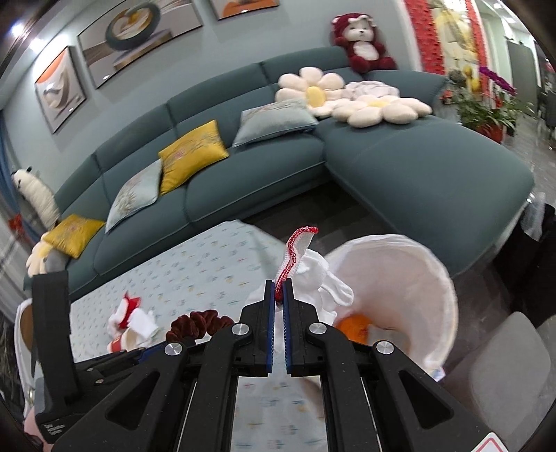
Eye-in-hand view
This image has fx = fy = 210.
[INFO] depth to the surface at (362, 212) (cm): 106
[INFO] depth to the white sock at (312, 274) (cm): 15
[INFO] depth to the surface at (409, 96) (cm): 95
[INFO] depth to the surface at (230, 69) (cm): 120
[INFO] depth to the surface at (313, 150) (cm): 92
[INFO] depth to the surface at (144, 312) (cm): 39
